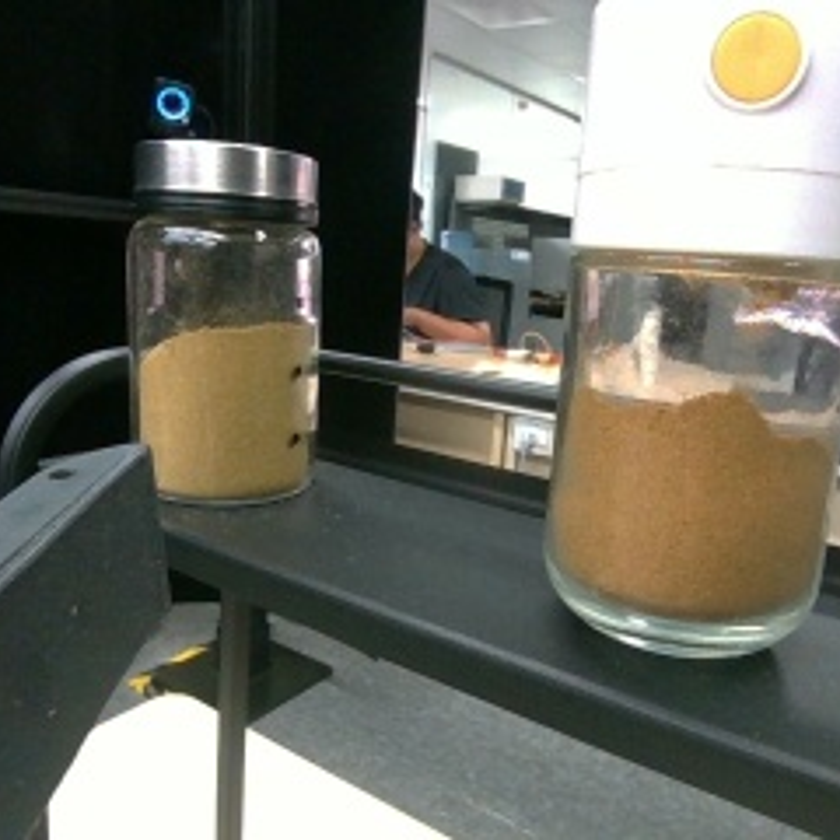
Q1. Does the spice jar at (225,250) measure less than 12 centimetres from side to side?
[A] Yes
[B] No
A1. A

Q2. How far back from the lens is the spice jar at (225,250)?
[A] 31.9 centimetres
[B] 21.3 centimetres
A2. B

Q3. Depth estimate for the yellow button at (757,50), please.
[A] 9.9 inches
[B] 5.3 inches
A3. B

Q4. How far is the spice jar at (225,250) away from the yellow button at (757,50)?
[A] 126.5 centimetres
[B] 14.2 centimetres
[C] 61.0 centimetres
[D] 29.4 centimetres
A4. B

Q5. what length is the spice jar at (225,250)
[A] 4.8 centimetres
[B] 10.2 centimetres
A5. B

